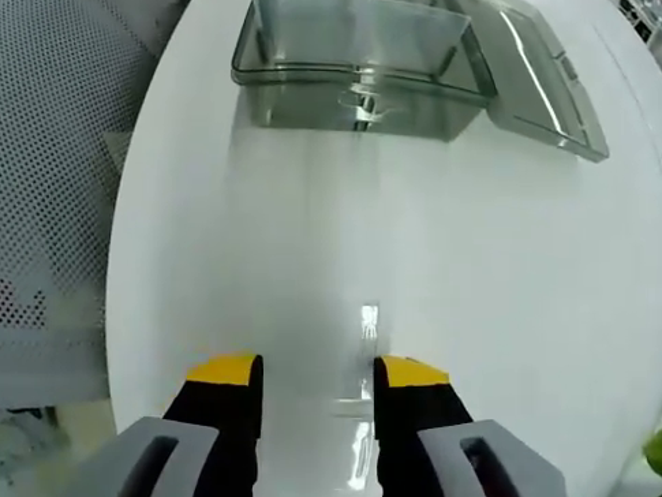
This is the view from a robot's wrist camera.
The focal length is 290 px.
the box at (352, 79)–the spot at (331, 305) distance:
9 centimeters
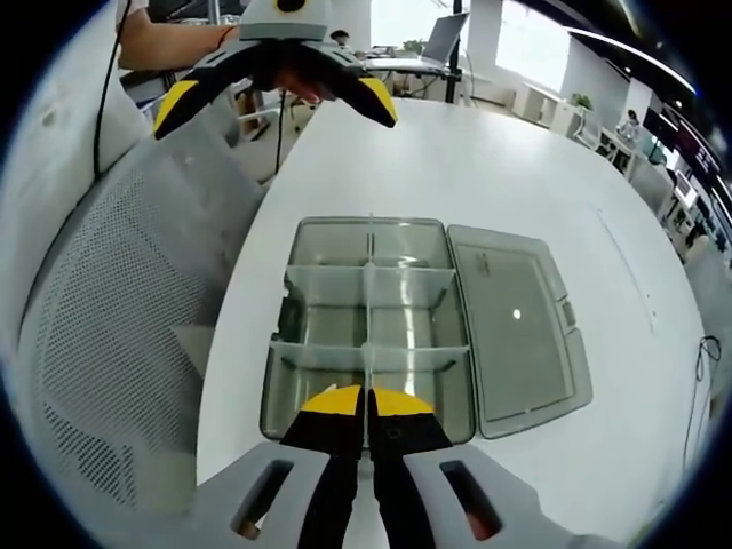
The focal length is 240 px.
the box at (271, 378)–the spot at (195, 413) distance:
12 centimeters
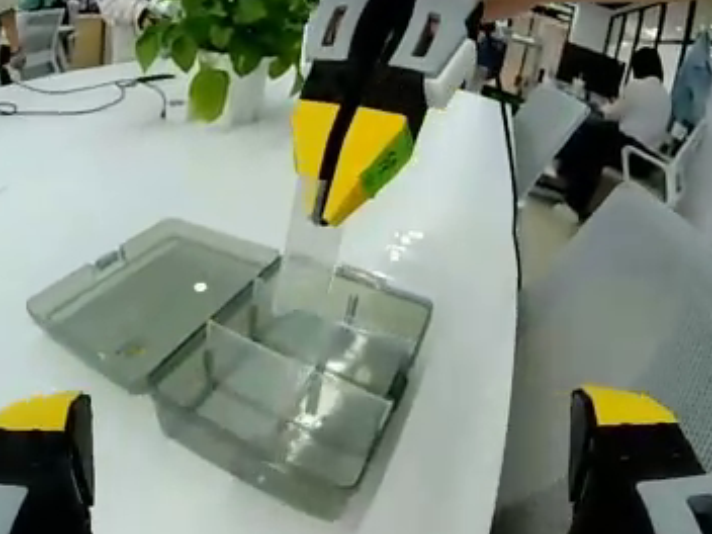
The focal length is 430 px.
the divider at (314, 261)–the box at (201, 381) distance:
12 centimeters
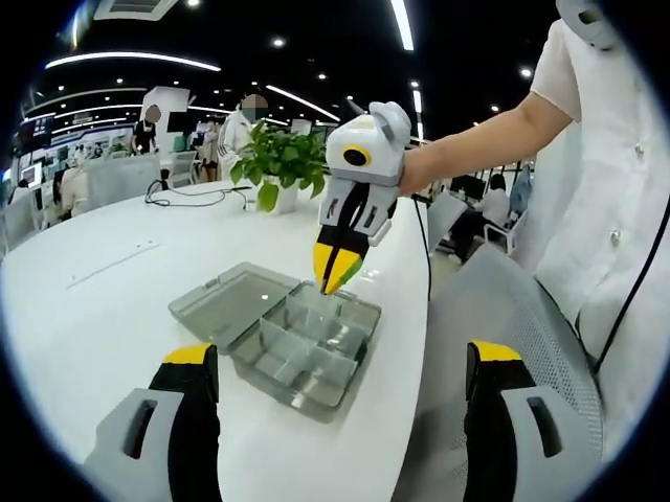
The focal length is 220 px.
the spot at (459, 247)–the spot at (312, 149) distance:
249 centimeters
